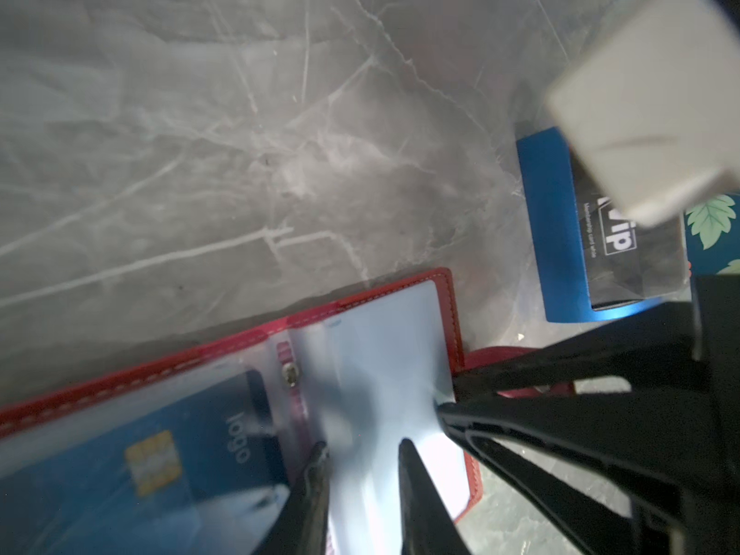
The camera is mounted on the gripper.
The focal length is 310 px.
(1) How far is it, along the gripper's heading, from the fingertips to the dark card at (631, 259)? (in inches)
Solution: 3.7 in
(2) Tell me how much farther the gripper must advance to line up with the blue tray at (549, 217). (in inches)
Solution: 4.4 in
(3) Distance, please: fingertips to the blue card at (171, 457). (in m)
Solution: 0.054 m
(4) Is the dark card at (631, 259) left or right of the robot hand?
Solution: right
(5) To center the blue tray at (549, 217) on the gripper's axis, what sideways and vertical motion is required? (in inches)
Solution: 4.0 in right, then 1.4 in up
